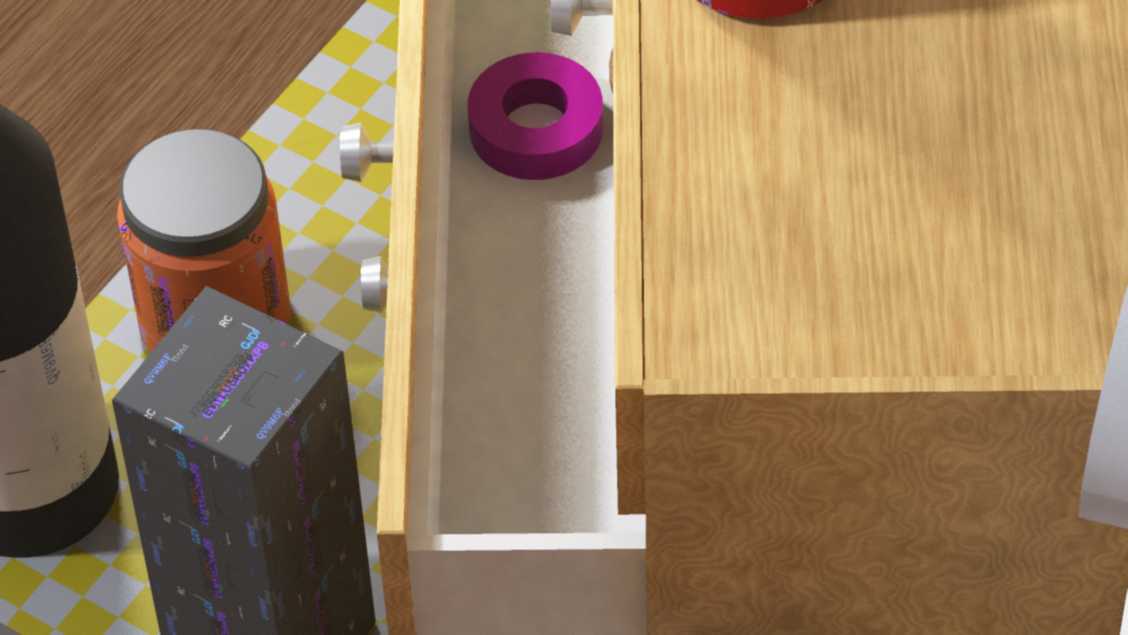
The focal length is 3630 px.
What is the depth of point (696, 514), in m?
1.49
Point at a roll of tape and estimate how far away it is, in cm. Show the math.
Position in the image: (541, 143)
Edges: (468, 115), (602, 115)
Span in the image = 602 - 468 = 134 px
Actual span ~ 6.5 cm
Distance from the camera = focal length * actual span / span in the image = 3630 * 6.5 / 134 = 176.1 cm
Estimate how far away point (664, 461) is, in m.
1.46
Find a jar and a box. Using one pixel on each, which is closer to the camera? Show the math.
Jar: at (199, 228), depth ~ 173.5 cm
Box: at (246, 478), depth ~ 152.8 cm
Compare the depths: 152.8 < 173.5
Answer: box
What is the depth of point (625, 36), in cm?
155.0
